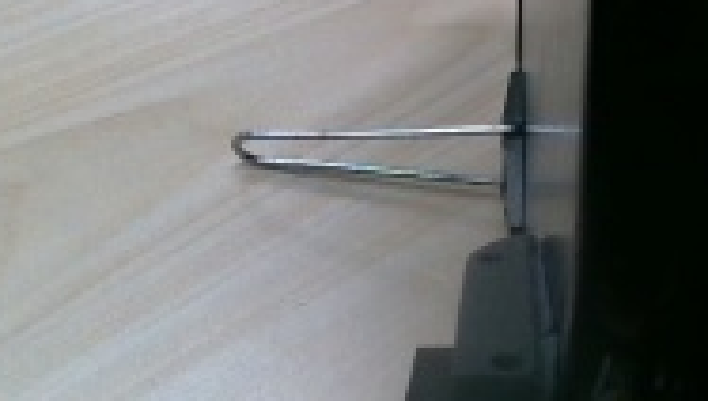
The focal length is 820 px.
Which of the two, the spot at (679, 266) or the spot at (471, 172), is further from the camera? the spot at (471, 172)
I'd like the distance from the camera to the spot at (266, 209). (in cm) 21.9 cm
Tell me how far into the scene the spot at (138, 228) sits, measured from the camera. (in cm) 21.5 cm
